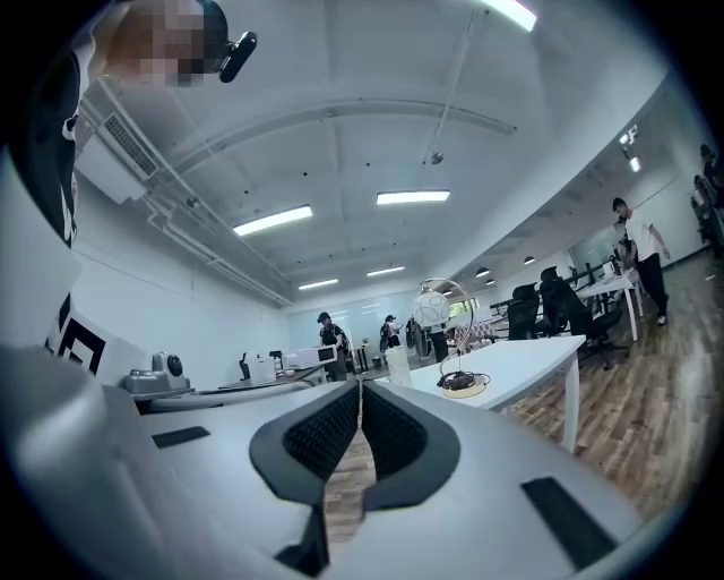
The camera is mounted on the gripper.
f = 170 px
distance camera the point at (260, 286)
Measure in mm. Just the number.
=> 3765
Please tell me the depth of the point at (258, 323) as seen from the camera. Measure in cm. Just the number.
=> 410.0
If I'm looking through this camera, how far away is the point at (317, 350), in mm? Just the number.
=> 2196
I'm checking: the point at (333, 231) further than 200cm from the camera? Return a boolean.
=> true
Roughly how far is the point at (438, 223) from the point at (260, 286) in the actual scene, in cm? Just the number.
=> 494.2
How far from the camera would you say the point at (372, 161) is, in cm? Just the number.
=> 236.4
